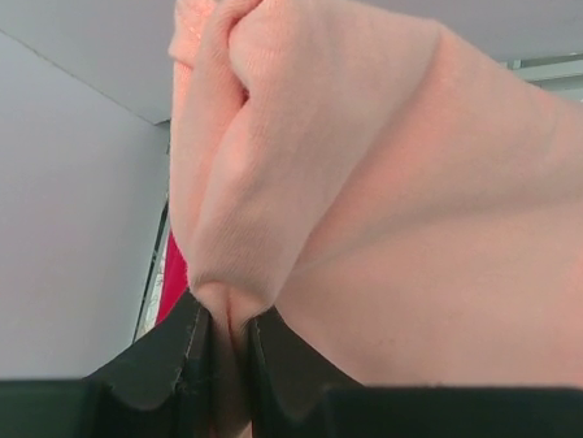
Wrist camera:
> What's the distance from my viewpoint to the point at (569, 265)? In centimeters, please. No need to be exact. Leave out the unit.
17
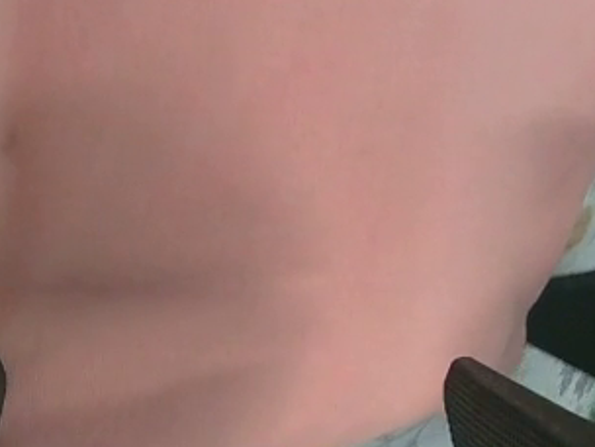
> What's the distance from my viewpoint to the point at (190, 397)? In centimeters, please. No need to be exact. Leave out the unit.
18
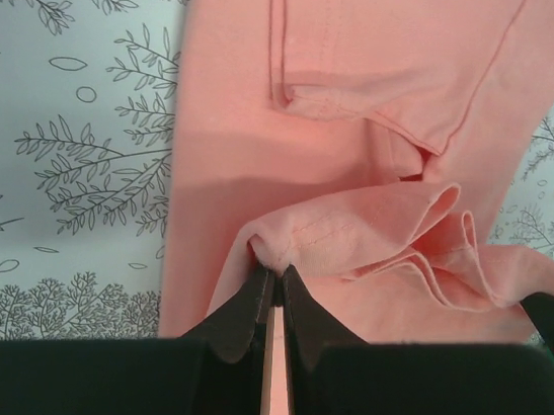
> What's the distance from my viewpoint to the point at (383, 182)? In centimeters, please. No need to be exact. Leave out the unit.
20
